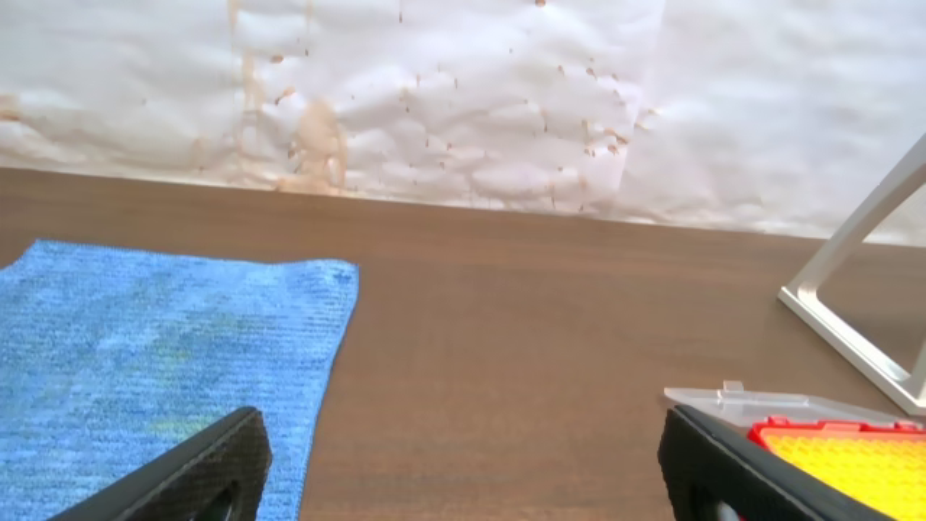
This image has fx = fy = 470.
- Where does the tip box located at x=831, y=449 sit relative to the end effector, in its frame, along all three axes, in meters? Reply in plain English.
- The move that takes the tool tip to the tip box located at x=831, y=449, in its own frame, is 0.209 m to the right, 0.141 m down and 0.134 m forward.
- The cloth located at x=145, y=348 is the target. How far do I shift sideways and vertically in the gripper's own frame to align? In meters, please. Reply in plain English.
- In the end effector's frame, pointing the fingers straight at the cloth located at x=145, y=348 calls for a shift of 0.231 m to the left and 0.128 m down.
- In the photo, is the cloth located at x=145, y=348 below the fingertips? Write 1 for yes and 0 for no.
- 0.
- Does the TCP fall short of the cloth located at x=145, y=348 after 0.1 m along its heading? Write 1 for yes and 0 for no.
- 1
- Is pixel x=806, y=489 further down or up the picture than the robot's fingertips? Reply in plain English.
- In the picture, pixel x=806, y=489 appears further down.
